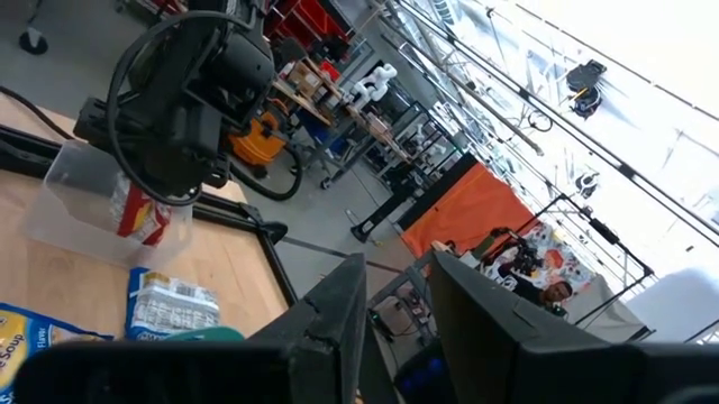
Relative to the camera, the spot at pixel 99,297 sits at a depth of 46.9 centimetres.
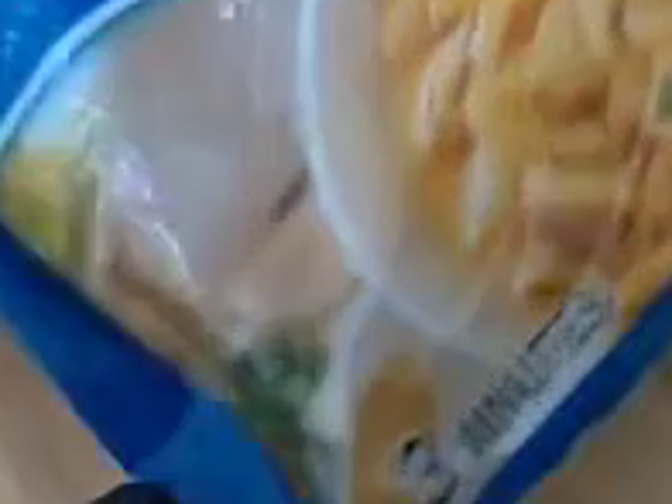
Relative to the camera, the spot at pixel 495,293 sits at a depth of 8.3 centimetres.
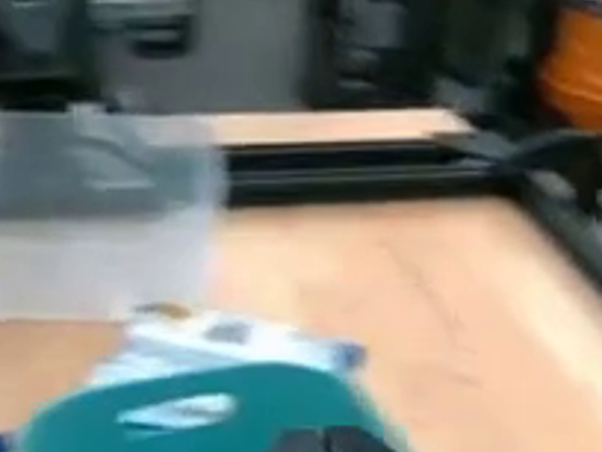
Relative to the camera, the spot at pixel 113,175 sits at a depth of 66.4 centimetres.
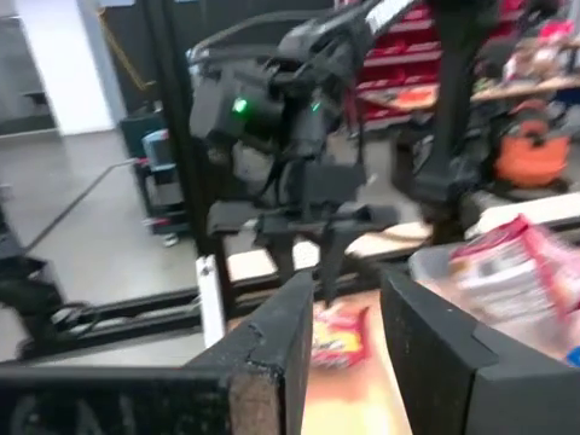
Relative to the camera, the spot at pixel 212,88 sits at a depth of 34.5 centimetres.
